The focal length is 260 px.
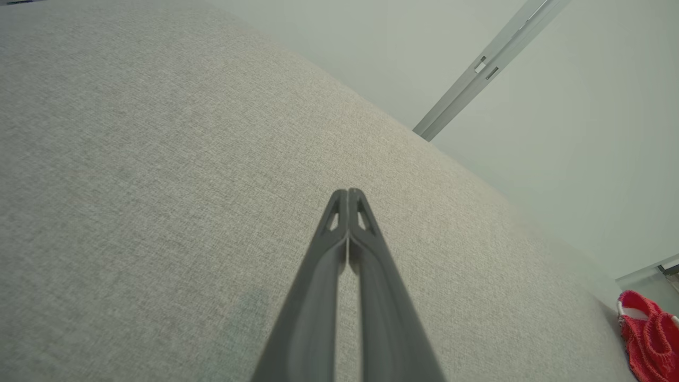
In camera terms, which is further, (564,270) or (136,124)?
(564,270)

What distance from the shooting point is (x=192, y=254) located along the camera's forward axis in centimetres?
14.4

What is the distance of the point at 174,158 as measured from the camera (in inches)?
6.81

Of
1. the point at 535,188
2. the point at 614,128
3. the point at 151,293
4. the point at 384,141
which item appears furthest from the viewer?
the point at 535,188

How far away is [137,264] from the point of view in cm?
12.9

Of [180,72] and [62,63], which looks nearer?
[62,63]

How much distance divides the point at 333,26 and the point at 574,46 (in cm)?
56.2

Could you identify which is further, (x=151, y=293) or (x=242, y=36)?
(x=242, y=36)

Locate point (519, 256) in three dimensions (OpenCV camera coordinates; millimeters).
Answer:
(226, 95, 324)

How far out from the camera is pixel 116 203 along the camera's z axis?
0.460 ft

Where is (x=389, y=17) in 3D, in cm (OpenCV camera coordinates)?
(11.3, -39.0, 60.8)

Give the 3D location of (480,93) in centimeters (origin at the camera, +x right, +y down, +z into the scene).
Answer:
(36.8, -23.4, 67.7)

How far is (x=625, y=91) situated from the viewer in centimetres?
58.9

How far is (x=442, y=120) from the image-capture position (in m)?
0.74

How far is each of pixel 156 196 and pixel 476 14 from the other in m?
0.70

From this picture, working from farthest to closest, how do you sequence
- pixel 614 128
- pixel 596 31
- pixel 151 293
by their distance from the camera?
pixel 614 128
pixel 596 31
pixel 151 293

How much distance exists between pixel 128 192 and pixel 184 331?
0.09m

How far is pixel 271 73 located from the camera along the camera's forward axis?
1.006 feet

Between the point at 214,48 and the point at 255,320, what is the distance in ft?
0.93

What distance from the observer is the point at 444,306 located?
210 mm

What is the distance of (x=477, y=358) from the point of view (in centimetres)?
19.6

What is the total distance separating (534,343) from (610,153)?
2.473 feet
